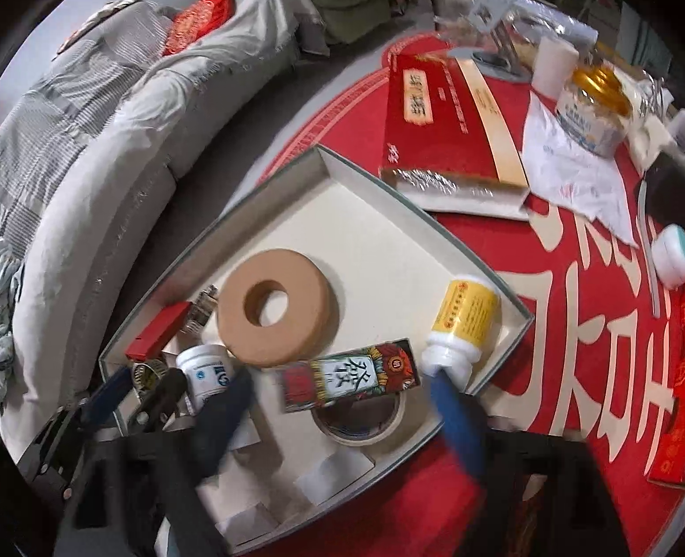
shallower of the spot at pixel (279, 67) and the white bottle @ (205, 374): white bottle @ (205, 374)
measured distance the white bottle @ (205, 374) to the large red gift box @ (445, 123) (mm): 282
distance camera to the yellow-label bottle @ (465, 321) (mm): 132
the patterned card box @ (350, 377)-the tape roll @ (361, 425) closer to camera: patterned card box
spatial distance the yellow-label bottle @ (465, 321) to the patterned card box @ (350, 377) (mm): 67
